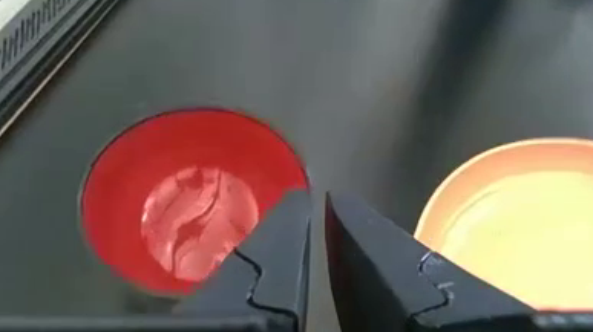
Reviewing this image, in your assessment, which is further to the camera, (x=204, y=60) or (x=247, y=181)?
(x=204, y=60)

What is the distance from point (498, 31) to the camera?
1.527 ft

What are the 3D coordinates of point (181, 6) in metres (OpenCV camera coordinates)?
(-0.109, -0.150, 0.453)

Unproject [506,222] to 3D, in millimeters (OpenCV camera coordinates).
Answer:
(130, 35, 317)

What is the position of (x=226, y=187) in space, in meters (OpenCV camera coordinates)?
(-0.041, 0.012, 0.284)

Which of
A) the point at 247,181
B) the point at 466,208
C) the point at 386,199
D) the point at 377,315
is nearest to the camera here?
the point at 377,315

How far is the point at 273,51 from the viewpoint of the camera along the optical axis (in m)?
0.423

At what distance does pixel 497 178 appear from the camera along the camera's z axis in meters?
0.323

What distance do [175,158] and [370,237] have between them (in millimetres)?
219

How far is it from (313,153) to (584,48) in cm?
29.0

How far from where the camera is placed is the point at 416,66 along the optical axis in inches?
16.75

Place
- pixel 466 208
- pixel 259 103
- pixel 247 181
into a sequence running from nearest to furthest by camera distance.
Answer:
pixel 247 181, pixel 466 208, pixel 259 103

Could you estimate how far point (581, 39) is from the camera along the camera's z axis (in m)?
0.468

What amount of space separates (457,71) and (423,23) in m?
0.068

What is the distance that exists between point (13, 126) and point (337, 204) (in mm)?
336

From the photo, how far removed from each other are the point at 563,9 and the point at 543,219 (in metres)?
0.280

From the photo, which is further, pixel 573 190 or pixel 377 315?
pixel 573 190

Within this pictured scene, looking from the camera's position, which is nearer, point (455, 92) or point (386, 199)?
point (386, 199)

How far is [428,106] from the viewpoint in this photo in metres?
0.396

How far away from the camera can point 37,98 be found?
37.0cm

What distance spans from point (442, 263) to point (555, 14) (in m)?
0.506

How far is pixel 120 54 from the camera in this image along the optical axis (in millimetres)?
408

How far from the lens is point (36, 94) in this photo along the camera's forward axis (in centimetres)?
37.1
